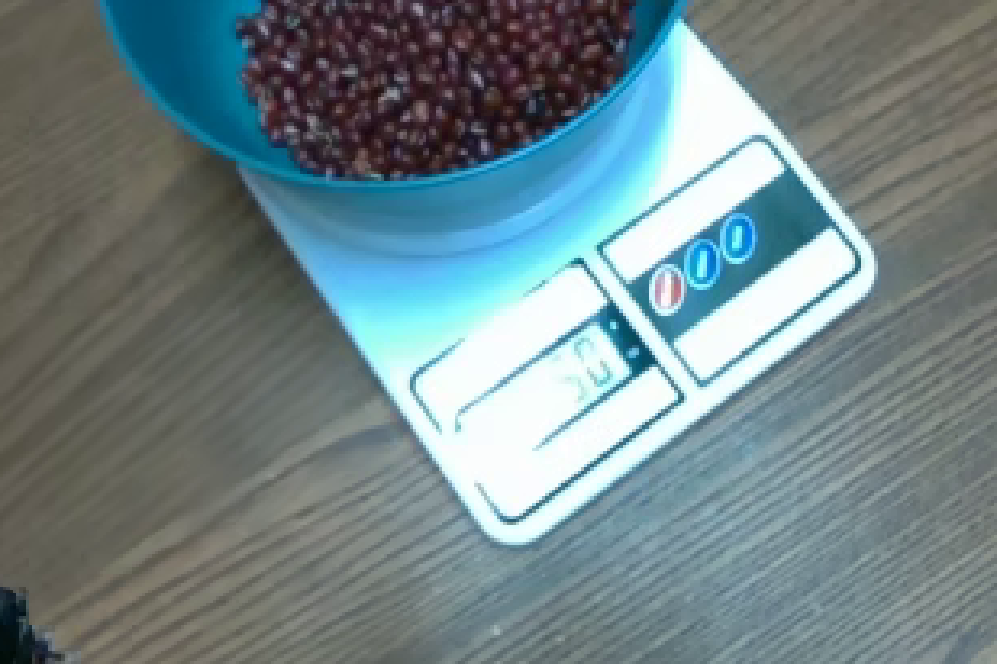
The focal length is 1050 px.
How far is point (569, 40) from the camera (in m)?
0.321
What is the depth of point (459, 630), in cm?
32.3
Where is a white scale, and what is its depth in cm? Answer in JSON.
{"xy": [556, 336], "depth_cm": 33.0}
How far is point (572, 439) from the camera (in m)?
0.323
